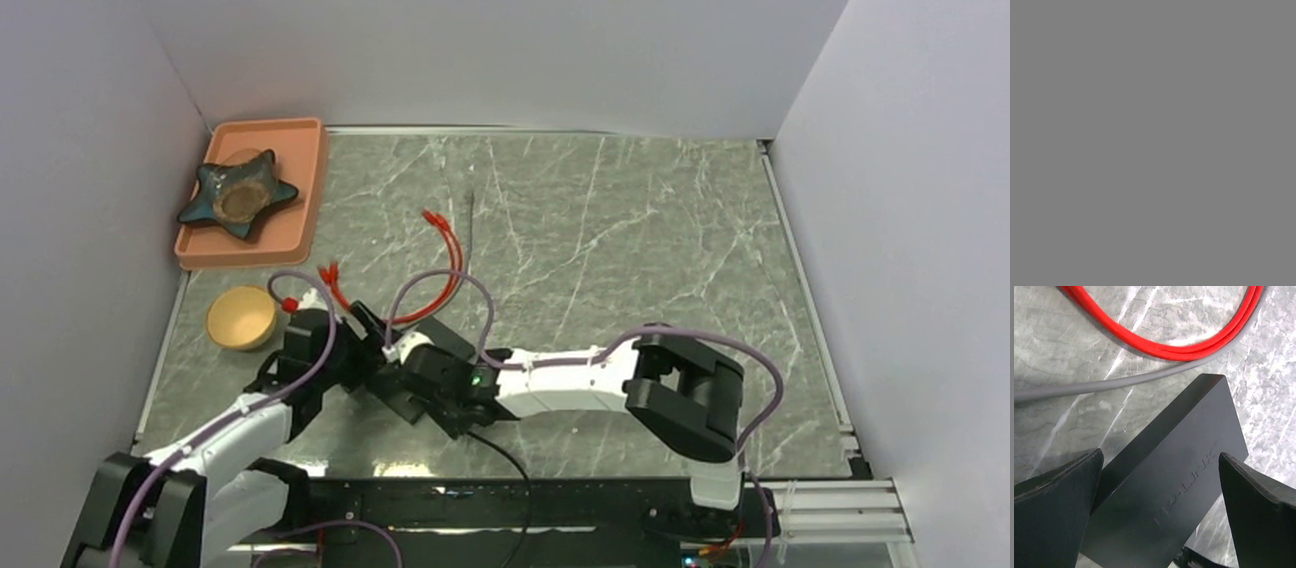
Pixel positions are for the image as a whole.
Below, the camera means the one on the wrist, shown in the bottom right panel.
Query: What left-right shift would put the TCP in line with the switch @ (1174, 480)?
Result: The sideways correction needed to align the end effector with the switch @ (1174, 480) is 1.1 cm to the right.
